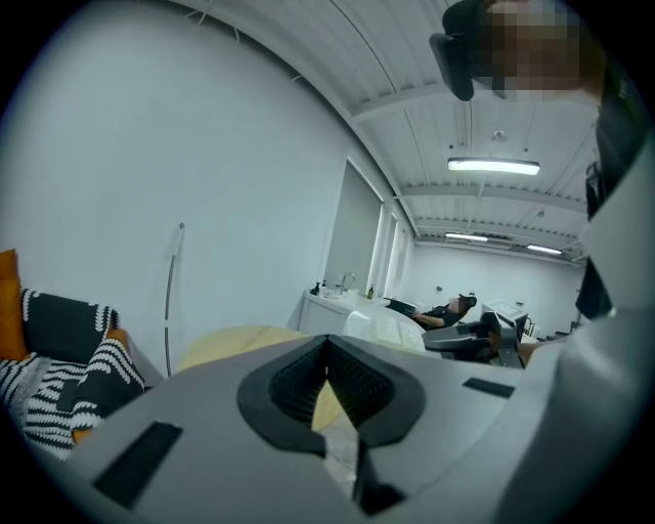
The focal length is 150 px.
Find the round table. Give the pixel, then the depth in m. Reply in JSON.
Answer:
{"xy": [233, 347], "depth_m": 0.480}

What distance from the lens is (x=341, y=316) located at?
1130mm

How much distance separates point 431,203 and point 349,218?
2.46 meters

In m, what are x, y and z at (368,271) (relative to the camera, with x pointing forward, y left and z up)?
(2.764, -0.749, -0.191)

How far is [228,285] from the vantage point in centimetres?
88.5

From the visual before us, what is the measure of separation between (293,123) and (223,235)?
42.94 inches

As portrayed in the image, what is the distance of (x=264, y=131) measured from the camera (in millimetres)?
880

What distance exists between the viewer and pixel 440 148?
5.130 feet

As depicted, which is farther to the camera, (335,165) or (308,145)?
(335,165)

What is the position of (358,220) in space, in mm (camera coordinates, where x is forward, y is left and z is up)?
(2239, -459, 610)

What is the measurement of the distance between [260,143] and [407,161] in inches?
87.99

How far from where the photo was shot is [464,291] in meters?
3.92

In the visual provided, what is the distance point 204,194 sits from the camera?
27.61 inches

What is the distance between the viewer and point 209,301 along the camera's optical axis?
2.605ft

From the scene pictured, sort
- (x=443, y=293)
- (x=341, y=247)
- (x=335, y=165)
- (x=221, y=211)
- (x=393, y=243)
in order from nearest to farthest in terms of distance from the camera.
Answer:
1. (x=221, y=211)
2. (x=335, y=165)
3. (x=341, y=247)
4. (x=393, y=243)
5. (x=443, y=293)

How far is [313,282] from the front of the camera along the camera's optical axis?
4.881 ft

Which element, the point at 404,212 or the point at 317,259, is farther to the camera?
the point at 404,212

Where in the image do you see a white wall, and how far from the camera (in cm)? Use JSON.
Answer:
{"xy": [206, 206], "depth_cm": 72.2}

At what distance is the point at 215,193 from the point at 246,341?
81.9 cm
